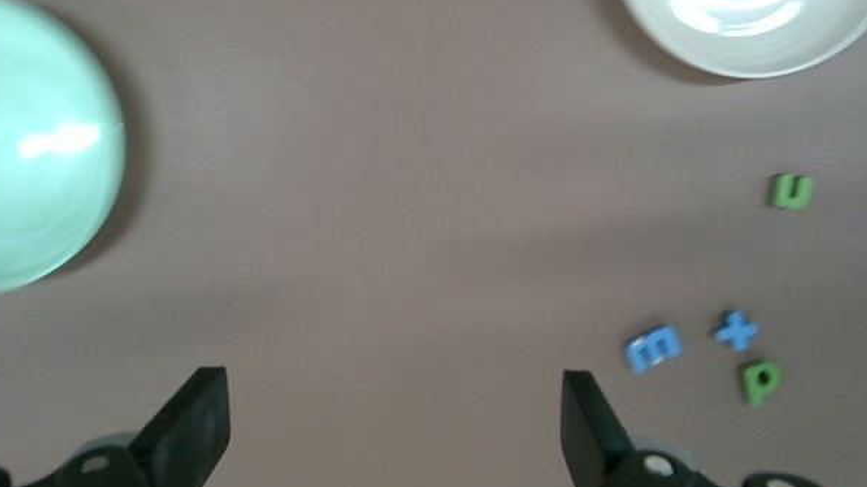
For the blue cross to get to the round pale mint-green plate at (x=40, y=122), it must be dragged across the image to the left.
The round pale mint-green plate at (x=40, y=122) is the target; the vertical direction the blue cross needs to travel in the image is up.
